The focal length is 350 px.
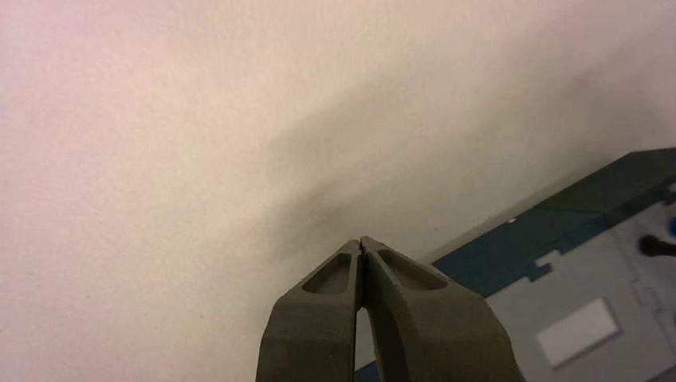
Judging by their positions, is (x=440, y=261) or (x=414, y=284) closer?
(x=414, y=284)

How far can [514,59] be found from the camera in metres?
0.278

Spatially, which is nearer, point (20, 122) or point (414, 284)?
point (414, 284)

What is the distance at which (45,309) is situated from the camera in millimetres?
271

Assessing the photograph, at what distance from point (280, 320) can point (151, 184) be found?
250 millimetres

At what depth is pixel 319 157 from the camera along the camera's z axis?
0.901ft

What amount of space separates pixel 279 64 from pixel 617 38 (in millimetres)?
277

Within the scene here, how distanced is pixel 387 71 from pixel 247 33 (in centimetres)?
11.3

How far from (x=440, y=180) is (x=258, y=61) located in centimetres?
17.2

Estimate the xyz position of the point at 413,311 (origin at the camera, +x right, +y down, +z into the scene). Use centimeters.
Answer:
(1.4, 2.2, 6.3)

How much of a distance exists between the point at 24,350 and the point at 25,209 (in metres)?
0.112

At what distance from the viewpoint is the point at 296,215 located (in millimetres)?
276

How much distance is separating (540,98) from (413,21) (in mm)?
121

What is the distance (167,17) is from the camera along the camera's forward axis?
0.260 meters

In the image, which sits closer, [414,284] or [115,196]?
[414,284]

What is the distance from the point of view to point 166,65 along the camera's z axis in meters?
0.263

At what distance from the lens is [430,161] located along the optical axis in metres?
0.279

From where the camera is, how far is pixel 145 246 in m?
0.272

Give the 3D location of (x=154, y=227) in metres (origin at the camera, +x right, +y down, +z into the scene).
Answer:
(-0.144, 0.028, 0.272)

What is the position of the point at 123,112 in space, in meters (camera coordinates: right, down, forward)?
(-0.165, -0.061, 0.264)

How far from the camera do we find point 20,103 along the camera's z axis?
0.260 meters
